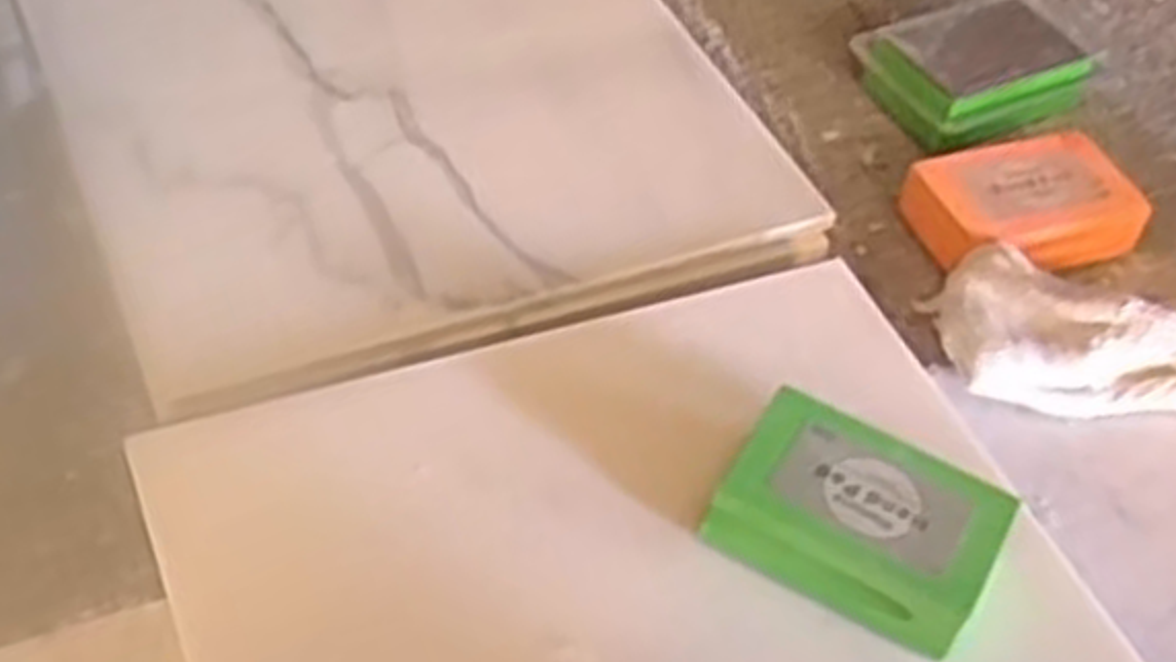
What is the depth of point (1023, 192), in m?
0.665
